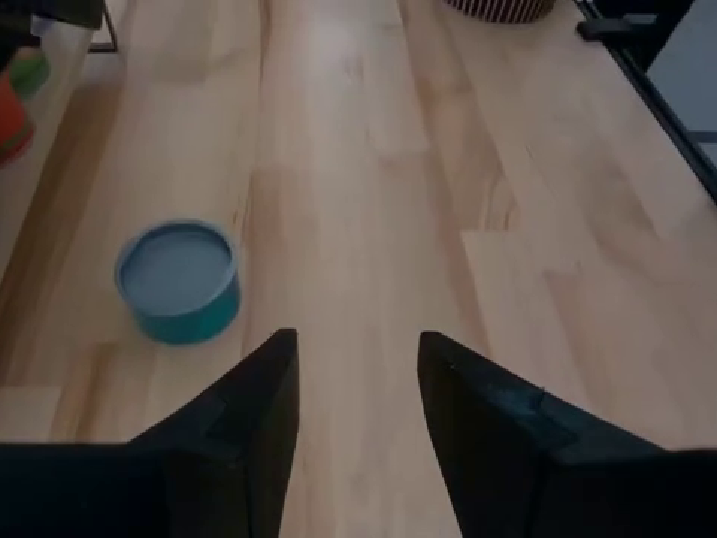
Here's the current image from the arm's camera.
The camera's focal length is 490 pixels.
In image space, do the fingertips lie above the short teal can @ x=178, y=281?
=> no
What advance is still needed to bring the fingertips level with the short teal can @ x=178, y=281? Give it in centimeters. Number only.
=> 14
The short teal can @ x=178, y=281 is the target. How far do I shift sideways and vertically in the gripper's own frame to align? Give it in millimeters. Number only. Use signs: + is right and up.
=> -87, -36
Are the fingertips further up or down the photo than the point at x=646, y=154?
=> down
